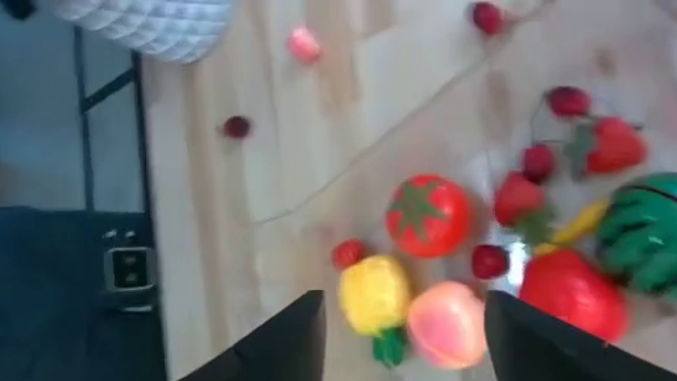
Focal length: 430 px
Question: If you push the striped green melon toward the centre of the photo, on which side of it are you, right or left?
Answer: right

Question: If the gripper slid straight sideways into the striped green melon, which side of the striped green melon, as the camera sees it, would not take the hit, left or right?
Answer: right

